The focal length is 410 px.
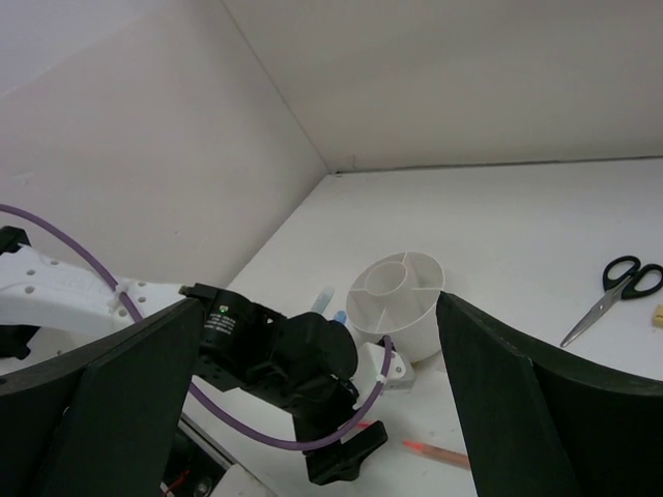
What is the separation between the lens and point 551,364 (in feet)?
0.264

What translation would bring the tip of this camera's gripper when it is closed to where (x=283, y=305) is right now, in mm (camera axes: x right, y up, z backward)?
(-95, -90, -670)

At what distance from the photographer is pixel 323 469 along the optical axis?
433mm

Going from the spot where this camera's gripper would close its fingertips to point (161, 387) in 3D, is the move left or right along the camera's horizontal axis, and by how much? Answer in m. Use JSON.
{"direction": "left", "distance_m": 0.043}

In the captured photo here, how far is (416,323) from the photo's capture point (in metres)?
0.505

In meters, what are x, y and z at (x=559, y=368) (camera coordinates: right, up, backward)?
(0.044, -0.023, -0.079)

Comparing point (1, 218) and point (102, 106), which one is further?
point (102, 106)

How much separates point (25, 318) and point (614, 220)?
731mm

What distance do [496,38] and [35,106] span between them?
81.0 centimetres

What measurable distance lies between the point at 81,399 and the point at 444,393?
505mm

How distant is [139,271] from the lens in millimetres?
871

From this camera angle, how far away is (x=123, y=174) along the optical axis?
83.8 cm

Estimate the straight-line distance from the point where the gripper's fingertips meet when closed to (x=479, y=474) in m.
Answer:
0.072

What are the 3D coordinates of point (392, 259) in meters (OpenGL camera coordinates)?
(0.089, -0.012, -0.621)

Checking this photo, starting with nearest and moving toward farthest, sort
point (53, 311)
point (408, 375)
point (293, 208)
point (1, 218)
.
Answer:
point (53, 311) < point (408, 375) < point (1, 218) < point (293, 208)

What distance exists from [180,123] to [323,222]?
0.392m

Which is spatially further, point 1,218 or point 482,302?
point 1,218

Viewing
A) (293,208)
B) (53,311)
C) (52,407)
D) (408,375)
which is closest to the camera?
(52,407)

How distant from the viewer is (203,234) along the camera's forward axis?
966mm

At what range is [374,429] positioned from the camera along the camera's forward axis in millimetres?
429

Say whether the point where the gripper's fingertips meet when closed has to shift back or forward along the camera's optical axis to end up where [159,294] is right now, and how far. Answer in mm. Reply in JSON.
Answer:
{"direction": "forward", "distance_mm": 231}

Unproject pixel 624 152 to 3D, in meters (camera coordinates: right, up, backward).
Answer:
(0.483, 0.164, -0.672)

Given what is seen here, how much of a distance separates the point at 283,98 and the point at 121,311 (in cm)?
85.5

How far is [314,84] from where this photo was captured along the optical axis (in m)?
0.984

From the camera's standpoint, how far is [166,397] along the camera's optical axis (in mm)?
116

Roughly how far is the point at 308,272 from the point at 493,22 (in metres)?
0.557

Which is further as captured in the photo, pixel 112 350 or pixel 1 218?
pixel 1 218
